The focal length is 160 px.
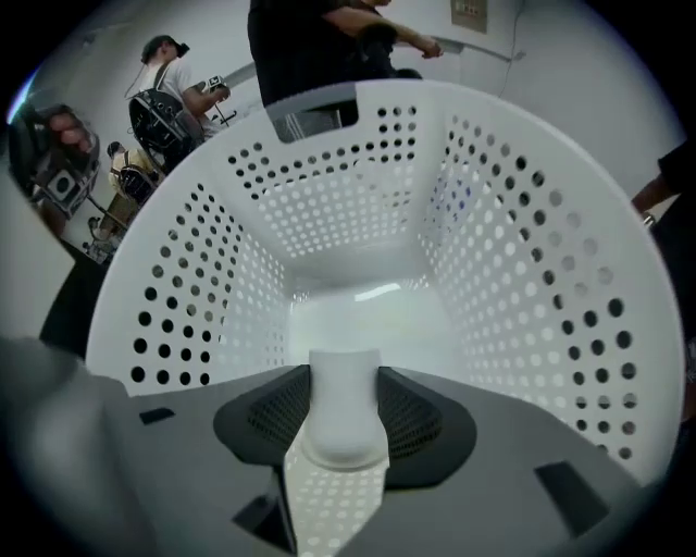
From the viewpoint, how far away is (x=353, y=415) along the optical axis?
95mm

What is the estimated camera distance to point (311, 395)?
0.330 feet

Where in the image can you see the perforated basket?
(522, 218)

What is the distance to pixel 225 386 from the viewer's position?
62 millimetres
